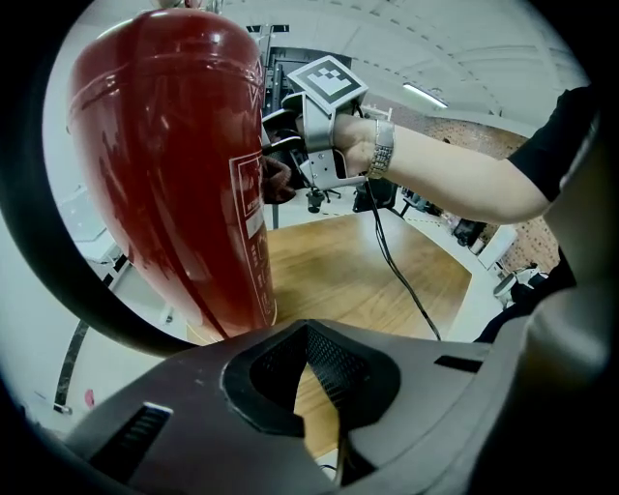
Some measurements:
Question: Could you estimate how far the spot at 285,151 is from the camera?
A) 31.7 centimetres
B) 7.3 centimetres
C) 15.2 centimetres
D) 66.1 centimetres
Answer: C)

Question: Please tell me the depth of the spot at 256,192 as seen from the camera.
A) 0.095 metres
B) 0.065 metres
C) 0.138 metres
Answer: A)

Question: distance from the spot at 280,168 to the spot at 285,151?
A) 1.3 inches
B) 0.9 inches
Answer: B)

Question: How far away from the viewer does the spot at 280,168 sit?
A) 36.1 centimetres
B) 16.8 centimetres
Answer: B)

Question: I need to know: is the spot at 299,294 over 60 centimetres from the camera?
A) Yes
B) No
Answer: B)

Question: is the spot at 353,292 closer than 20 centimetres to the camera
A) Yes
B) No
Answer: B)

